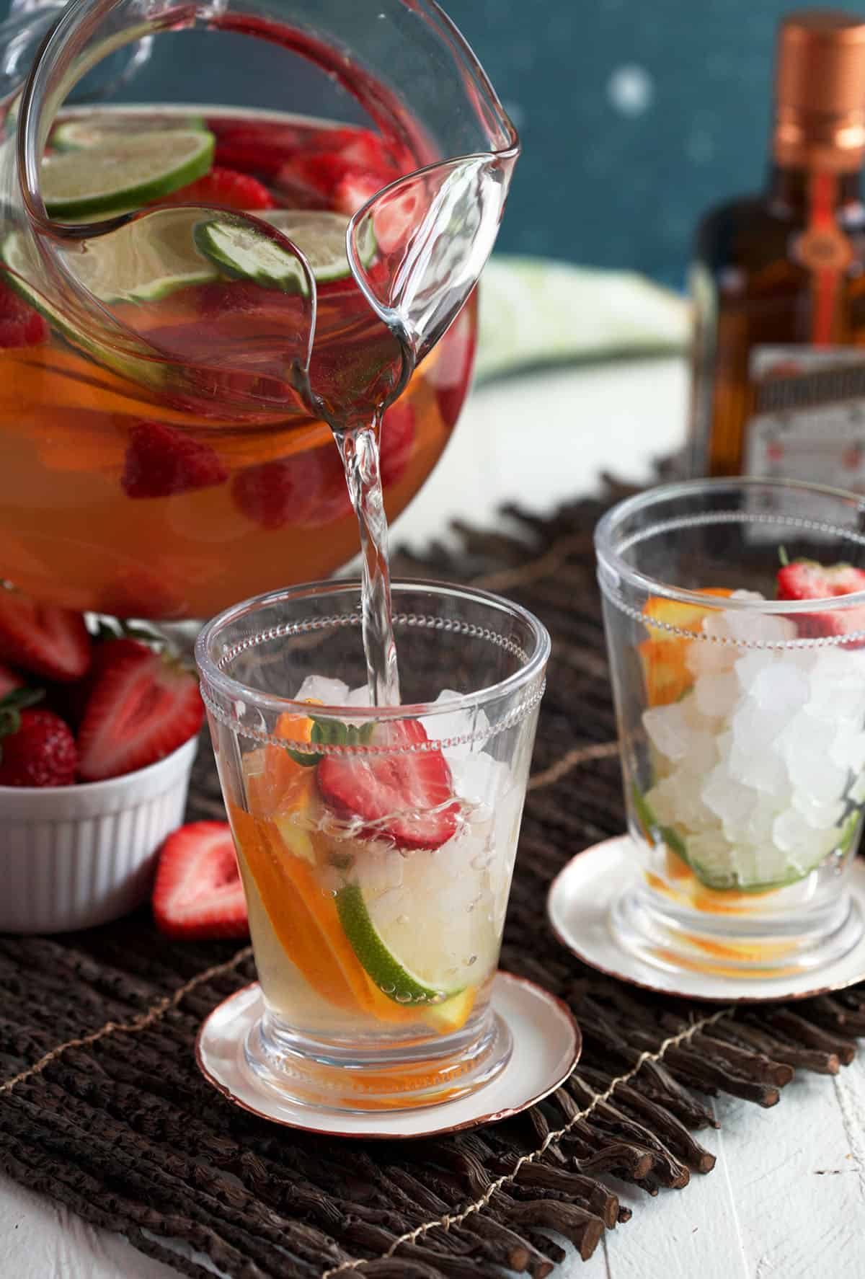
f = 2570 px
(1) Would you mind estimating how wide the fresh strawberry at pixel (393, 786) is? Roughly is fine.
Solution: Around 0.03 m
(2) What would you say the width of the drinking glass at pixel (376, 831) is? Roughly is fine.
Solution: Around 0.07 m
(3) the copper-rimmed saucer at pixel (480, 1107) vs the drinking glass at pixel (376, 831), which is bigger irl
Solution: The drinking glass
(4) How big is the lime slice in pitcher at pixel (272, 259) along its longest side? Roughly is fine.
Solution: Around 0.04 m
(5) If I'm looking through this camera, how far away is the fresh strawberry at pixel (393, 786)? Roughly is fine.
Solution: Around 0.61 m
